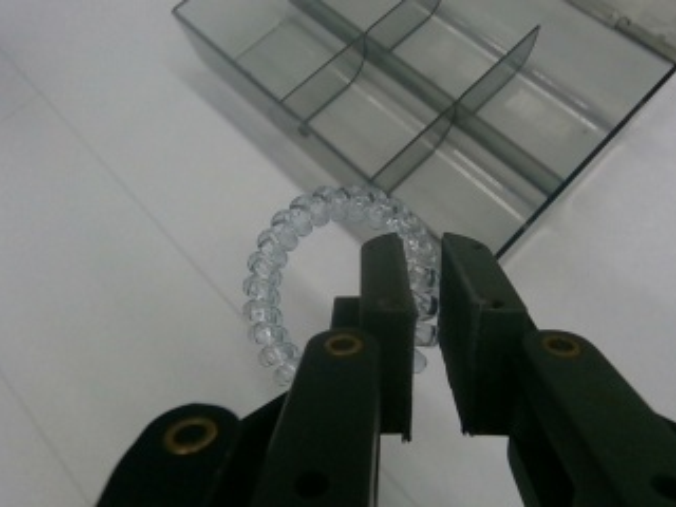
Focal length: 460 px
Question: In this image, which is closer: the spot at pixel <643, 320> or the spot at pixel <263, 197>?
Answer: the spot at pixel <643, 320>

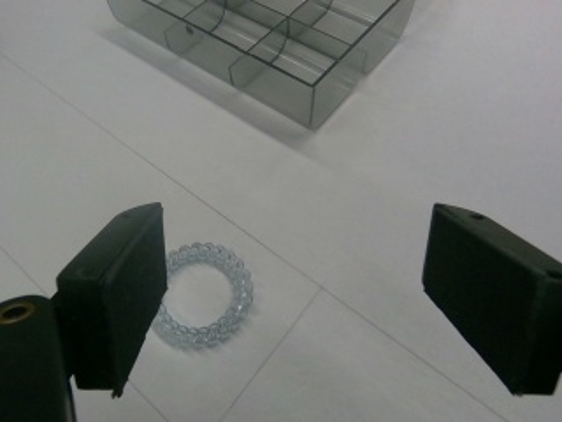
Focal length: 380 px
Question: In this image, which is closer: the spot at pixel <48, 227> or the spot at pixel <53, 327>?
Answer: the spot at pixel <53, 327>

